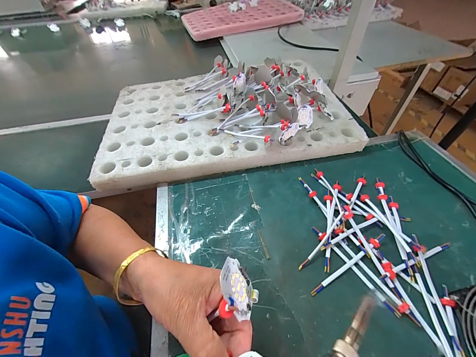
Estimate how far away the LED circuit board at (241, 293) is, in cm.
18.2
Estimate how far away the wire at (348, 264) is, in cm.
28.2
